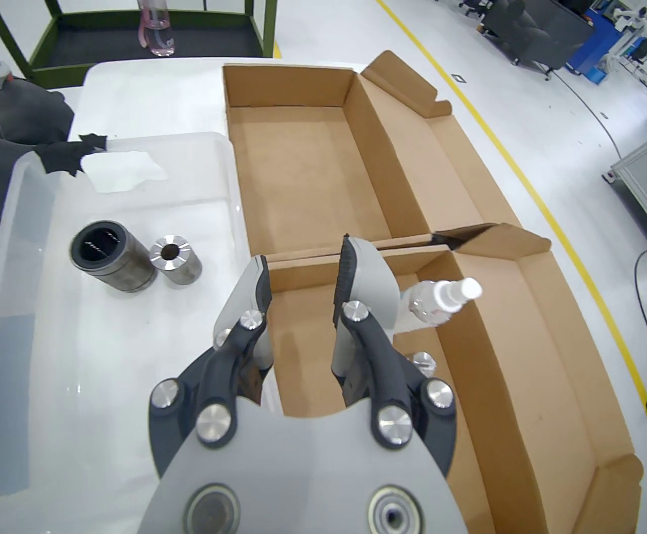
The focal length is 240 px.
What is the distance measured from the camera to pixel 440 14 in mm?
2529

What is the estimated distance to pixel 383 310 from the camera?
9.9 centimetres

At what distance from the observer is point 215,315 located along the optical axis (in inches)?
10.73

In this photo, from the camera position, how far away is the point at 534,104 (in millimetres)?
2035

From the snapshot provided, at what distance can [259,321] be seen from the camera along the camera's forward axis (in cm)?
8.8

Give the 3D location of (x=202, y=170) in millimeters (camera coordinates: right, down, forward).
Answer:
(-134, -101, 281)

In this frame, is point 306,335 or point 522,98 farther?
point 522,98

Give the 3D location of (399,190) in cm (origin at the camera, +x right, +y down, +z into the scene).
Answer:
(11.2, -8.9, 32.6)

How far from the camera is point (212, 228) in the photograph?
0.313 meters

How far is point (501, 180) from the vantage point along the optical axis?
4.605ft

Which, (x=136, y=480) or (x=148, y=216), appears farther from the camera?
(x=148, y=216)

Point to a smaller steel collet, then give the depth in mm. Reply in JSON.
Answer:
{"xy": [176, 261], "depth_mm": 238}

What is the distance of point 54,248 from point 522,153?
2333 mm

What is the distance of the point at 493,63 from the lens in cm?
222.4

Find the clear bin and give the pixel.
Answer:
(222, 152)

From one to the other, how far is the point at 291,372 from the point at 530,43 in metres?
3.677

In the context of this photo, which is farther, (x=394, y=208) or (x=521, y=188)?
(x=521, y=188)

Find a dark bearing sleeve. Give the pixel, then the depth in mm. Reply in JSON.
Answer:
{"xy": [113, 263], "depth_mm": 209}

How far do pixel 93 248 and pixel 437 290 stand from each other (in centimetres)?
32.3

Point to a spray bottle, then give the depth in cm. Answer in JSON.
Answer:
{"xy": [441, 300], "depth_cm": 19.0}

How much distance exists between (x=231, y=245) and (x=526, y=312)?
41.4cm
